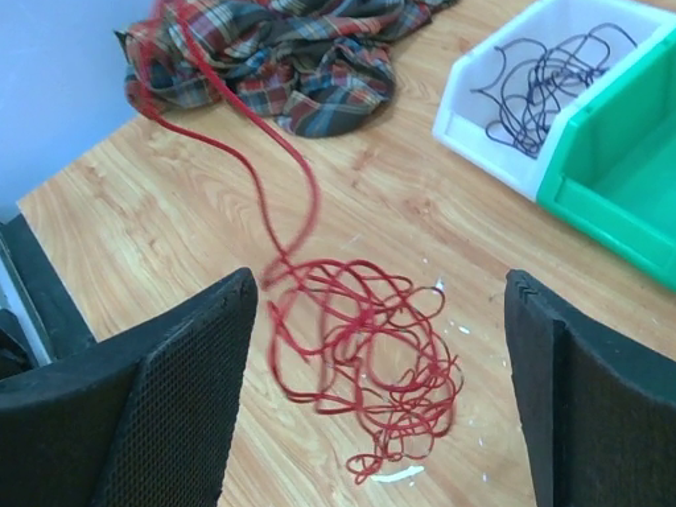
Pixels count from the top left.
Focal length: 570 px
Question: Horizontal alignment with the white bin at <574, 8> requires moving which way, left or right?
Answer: right

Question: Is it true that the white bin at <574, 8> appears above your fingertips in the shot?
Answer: yes

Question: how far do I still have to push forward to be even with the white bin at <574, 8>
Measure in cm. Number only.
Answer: 37.8

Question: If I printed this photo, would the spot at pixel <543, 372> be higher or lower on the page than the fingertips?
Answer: lower

